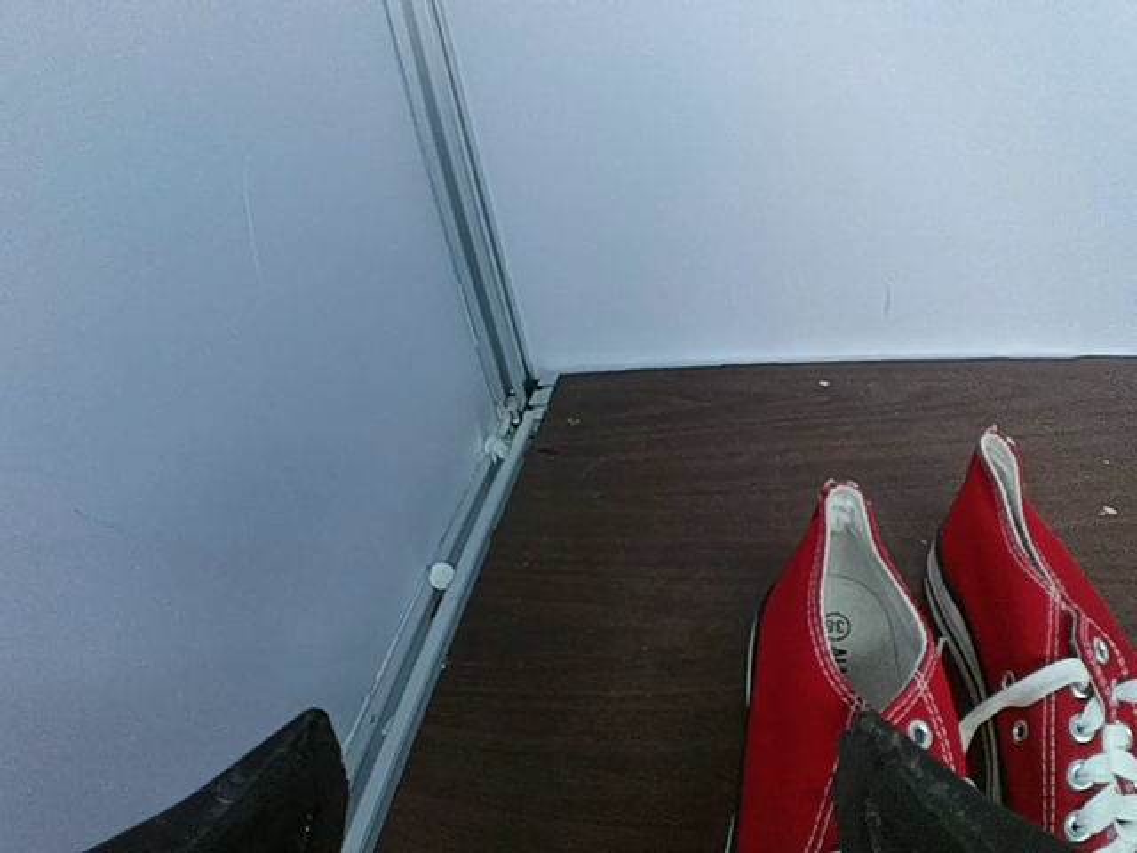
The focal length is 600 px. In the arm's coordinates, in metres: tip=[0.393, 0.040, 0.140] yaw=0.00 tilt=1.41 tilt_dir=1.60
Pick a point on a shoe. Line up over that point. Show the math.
Shoe: pixel (1040, 649)
Going straight down, the gripper lands: below the image
Offset right in the image ~ 0.140 m
Offset up in the image ~ 0.043 m
Image right, in the arm's axes = (cos(yaw), sin(yaw)) = (cos(0.00), sin(0.00)) = (1.000, 0.000)
Image up, in the arm's axes = (-sin(yaw), cos(yaw)) = (0.000, 1.000)
Move = offset right * image right + offset up * image up = 0.140 * (1.000, 0.000) + 0.043 * (0.000, 1.000) = (0.140, 0.043) m
New position = tip + move = (0.393, 0.040) + (0.140, 0.043) = (0.533, 0.083) m
Length of the move = sqrt(0.140**2 + 0.043**2) = 0.146 m
Already lined up (within 0.02 m)? 0.146 >= 0.02, so no
